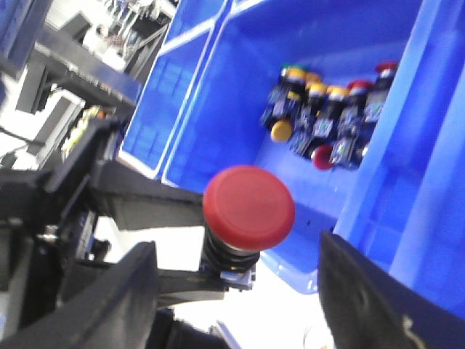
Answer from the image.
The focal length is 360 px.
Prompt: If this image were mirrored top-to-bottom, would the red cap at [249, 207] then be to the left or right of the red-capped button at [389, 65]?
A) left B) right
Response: A)

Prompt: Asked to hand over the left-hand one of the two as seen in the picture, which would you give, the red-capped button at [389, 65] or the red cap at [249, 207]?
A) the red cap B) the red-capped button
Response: A)

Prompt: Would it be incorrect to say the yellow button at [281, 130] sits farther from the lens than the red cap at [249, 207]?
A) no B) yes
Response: A)

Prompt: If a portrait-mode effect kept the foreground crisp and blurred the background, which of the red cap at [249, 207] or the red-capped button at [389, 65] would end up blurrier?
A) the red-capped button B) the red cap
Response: A)

